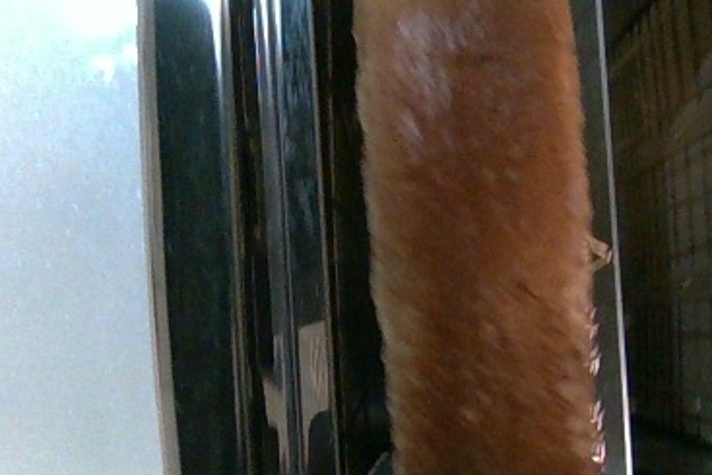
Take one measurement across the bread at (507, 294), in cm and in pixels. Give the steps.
Real size ≈ 2.0 cm
Endpoints: (374, 305), (593, 288)
Size in the image = sqrt((593 - 374)^2 + (305 - 288)^2) = 220 px
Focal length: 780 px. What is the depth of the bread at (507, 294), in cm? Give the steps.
Distance = focal length * real size / size in the image = 780 * 2.0 / 220 = 7.1 cm
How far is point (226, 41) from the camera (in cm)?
13.3
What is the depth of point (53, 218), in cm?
32.0
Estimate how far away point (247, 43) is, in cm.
13.5
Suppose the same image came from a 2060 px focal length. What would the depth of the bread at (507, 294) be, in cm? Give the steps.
Distance = focal length * real size / size in the image = 2060 * 2.0 / 220 = 18.7 cm
